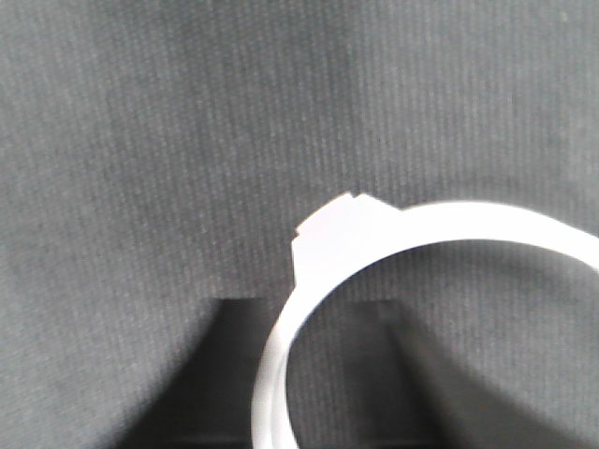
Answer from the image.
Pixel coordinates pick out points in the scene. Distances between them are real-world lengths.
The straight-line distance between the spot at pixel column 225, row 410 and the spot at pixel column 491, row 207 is 3.6 inches.
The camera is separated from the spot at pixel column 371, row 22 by 4.9 inches.
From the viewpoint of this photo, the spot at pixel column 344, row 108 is 5.1 inches away.
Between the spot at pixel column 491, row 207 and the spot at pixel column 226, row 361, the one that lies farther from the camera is the spot at pixel column 491, row 207.
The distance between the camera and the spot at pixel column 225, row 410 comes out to 3.0 inches.
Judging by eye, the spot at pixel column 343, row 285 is 5.5 inches from the camera.
